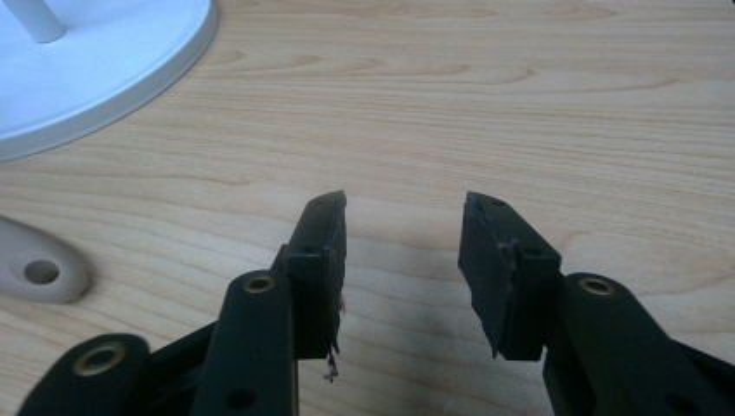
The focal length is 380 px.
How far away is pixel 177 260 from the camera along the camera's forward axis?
14.8 cm

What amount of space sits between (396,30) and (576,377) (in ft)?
0.705

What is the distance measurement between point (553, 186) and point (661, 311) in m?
0.056

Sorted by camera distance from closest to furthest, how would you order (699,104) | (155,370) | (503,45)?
(155,370) → (699,104) → (503,45)

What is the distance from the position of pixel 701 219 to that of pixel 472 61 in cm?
12.5

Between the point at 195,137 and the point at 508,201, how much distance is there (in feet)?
0.499

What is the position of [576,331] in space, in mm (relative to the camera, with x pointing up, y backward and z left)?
(-21, -62, -35)

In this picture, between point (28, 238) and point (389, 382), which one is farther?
point (28, 238)

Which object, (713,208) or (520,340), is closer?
(520,340)

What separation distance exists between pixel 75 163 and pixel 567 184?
230 millimetres

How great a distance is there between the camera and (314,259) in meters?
0.075

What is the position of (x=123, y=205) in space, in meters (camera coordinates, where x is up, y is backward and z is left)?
(0.001, -0.167, 0.109)

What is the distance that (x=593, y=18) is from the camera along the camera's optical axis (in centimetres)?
21.6

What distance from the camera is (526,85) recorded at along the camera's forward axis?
0.188m

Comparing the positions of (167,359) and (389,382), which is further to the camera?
(389,382)

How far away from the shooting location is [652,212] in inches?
5.54

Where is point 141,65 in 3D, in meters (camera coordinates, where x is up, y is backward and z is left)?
(0.081, -0.212, 0.128)

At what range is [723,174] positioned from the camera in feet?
0.484

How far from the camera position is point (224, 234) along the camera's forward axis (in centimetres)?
15.3

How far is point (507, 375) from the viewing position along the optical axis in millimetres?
114

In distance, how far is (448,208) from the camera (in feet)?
0.494

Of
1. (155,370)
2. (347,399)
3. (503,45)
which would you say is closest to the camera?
(155,370)

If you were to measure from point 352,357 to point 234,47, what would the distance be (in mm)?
202
